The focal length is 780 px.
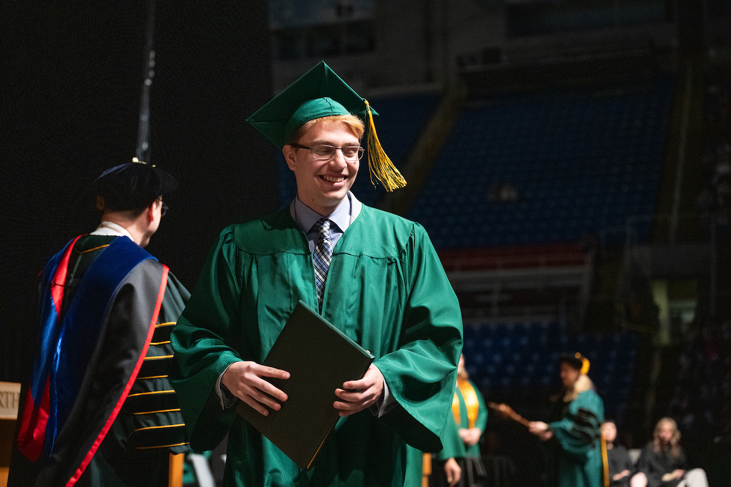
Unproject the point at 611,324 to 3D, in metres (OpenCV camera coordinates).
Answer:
(3.52, 1.16, 11.13)

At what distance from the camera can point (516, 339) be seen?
37.1 feet

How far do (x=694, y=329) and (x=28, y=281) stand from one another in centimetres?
927

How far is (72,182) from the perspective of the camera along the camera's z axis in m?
2.93

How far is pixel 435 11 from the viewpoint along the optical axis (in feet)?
56.3

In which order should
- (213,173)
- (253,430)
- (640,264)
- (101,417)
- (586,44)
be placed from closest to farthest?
(253,430) → (101,417) → (213,173) → (640,264) → (586,44)

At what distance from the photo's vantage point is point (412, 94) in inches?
699

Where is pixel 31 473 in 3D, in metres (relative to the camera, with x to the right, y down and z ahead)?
(-0.97, 0.67, 2.26)

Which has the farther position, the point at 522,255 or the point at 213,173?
the point at 522,255

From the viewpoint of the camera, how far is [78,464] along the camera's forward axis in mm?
2197

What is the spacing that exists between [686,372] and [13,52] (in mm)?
8965

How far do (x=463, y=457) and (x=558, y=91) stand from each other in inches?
492

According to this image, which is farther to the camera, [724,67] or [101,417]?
[724,67]

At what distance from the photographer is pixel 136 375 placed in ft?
7.47

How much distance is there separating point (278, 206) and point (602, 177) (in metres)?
11.4

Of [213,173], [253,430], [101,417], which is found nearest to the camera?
[253,430]

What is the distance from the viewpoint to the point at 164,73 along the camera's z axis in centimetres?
320

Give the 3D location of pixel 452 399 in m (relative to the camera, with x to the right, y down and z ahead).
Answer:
(0.19, 0.34, 1.71)

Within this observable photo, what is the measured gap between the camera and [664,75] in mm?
16219

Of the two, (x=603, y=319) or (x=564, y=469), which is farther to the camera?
(x=603, y=319)

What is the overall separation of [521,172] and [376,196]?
2.74 meters

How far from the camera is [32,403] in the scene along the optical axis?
7.35 ft

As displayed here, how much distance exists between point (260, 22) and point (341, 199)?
1814mm
